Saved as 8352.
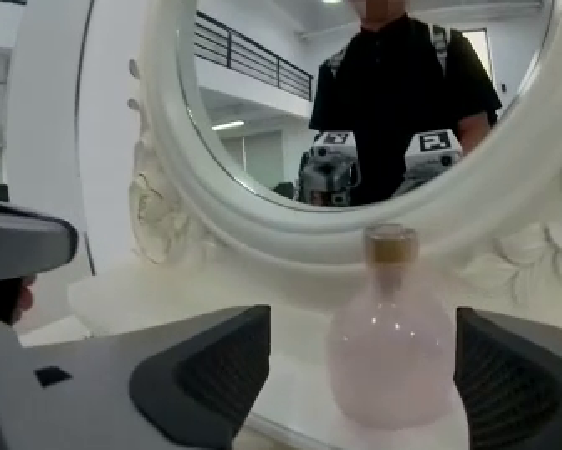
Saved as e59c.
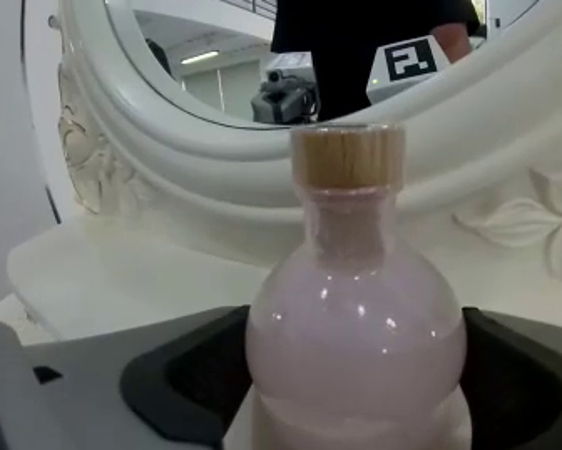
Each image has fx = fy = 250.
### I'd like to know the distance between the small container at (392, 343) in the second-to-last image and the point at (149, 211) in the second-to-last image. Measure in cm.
33.8 cm.

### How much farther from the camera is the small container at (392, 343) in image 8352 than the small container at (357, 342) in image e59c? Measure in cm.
6.8 cm.

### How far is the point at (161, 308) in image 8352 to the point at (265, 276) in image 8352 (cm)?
15.8 cm.

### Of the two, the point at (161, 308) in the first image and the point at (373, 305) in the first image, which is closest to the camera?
The point at (373, 305) in the first image.

